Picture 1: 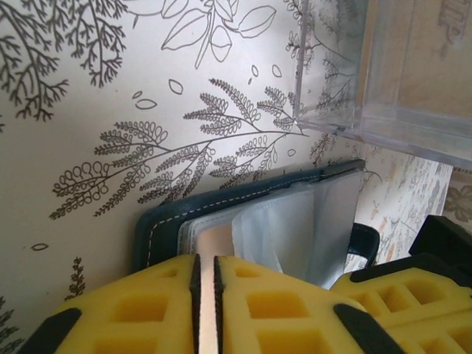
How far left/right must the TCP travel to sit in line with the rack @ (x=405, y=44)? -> Right by 0.07 metres
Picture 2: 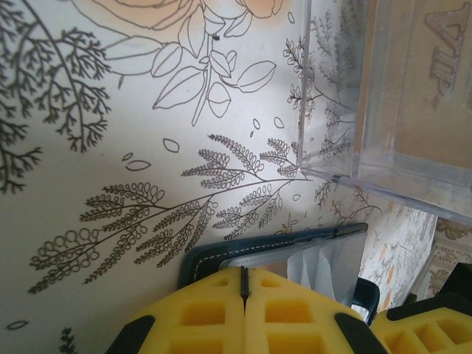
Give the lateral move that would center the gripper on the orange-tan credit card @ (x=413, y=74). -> Right by 0.06 metres
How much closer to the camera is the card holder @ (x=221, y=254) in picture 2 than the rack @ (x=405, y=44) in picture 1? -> 0.03 metres
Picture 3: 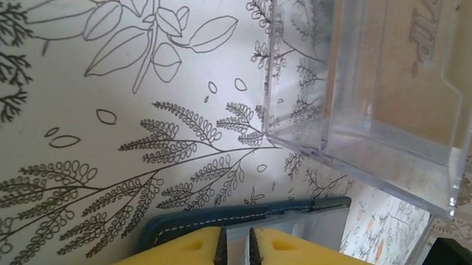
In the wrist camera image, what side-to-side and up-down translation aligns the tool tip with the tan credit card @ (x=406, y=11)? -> Right by 0.05 metres / up by 0.05 metres
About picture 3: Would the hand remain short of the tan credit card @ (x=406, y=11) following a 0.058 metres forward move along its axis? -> Nope
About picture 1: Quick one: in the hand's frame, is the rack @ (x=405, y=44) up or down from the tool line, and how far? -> Up by 0.05 metres
